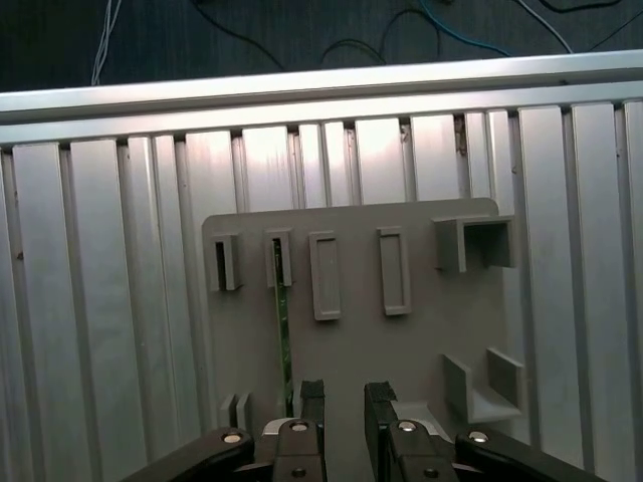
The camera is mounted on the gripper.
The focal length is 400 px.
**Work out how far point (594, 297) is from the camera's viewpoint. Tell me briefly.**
The camera's distance to point (594, 297) comes out to 28.9 cm.

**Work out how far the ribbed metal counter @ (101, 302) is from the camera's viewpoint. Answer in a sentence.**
The camera's distance to the ribbed metal counter @ (101, 302) comes out to 27.6 cm.

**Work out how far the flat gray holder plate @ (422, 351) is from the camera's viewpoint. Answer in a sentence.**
The camera's distance to the flat gray holder plate @ (422, 351) comes out to 27.8 cm.

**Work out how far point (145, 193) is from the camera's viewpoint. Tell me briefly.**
The camera's distance to point (145, 193) comes out to 27.8 cm.

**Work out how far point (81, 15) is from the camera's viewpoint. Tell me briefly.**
The camera's distance to point (81, 15) comes out to 108.8 cm.

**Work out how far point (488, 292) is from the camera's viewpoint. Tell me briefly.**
The camera's distance to point (488, 292) comes out to 28.0 cm.

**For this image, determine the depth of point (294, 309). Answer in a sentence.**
From the viewpoint of this photo, point (294, 309) is 27.4 cm away.

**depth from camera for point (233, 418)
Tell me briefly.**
The depth of point (233, 418) is 25.6 cm.

